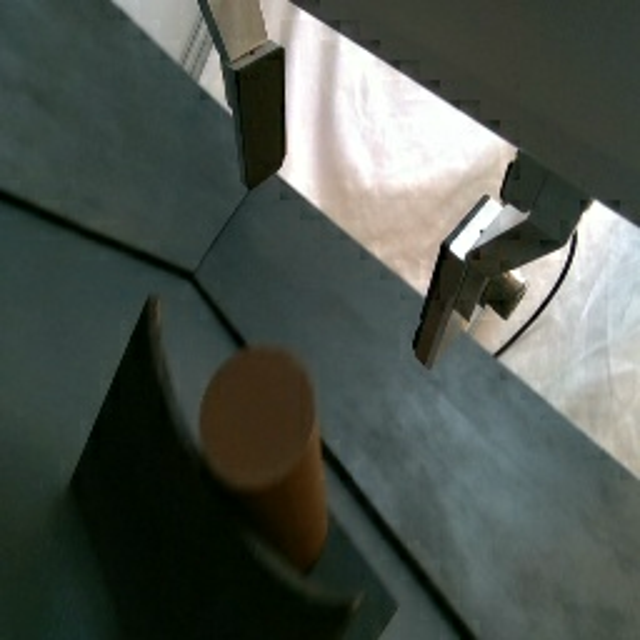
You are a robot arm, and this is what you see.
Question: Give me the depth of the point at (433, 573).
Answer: I'd estimate 30.2 cm.

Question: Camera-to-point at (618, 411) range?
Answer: Around 37.8 cm.

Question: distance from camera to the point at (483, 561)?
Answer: That's 30.7 cm.

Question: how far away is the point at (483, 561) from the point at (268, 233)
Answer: I get 38.2 cm.

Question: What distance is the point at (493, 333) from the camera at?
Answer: The camera is 53.2 cm from the point at (493, 333).

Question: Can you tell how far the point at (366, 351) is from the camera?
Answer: Roughly 42.4 cm from the viewpoint.

